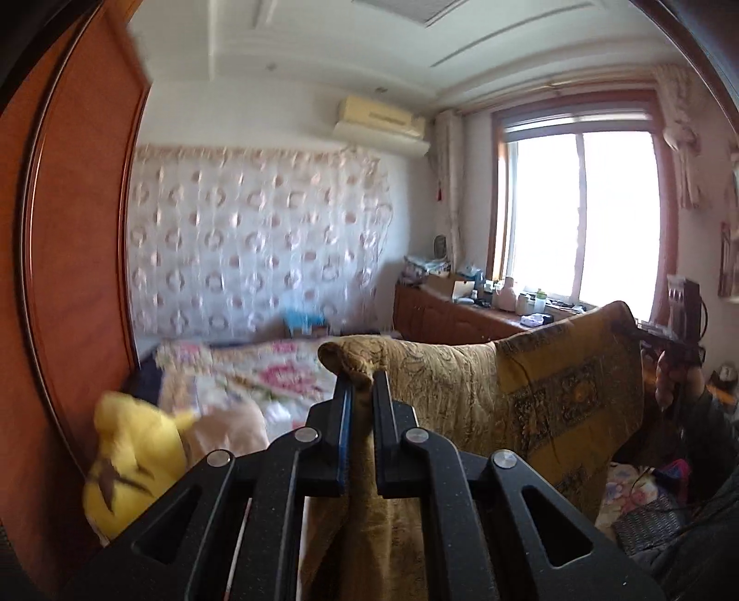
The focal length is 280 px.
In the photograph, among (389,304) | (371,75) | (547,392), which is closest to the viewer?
(547,392)

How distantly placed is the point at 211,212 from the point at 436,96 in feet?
7.185

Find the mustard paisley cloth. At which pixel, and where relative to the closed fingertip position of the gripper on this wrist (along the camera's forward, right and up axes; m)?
(531,393), offset (0.035, 0.117, -0.021)

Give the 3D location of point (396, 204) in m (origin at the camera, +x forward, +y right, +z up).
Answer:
(2.480, 0.321, 0.985)

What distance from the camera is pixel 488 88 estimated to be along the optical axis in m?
1.589

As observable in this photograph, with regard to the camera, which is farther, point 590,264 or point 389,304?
point 389,304

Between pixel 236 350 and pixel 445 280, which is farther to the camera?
pixel 445 280

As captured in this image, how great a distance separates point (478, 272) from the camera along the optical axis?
2.194 meters

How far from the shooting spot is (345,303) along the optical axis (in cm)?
246.5

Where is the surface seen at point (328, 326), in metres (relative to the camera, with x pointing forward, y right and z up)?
(2.225, -0.260, -0.116)

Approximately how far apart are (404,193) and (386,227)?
0.388 m

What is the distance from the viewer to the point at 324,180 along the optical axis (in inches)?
83.48

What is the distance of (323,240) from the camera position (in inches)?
88.70

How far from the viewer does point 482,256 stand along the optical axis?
7.283ft

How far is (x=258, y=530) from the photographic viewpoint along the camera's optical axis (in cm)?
4.2

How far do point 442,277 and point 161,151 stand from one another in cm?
242.4

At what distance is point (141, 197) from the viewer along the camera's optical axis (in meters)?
1.526

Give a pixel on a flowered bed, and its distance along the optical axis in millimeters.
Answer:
(259, 375), 1252 millimeters

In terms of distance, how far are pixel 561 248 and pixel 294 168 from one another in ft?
6.908
